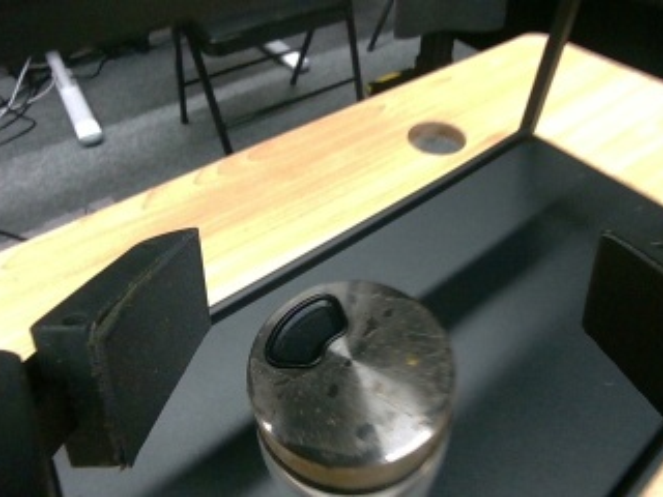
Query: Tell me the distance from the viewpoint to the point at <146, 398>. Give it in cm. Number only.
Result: 7.8
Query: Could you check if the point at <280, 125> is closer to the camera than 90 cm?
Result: no
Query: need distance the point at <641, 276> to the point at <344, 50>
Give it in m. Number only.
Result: 2.488
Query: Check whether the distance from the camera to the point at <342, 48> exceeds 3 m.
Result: no
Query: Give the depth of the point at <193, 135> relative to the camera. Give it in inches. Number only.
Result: 72.1
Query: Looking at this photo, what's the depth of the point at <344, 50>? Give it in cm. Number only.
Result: 234.3
